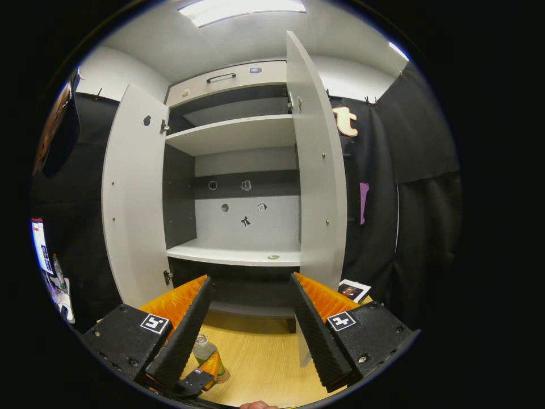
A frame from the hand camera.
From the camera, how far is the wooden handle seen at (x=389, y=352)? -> I can't find the wooden handle in this picture.
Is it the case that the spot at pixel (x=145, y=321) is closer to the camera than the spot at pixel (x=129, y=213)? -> yes
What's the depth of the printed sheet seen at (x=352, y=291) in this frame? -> Close to 50.8 cm.
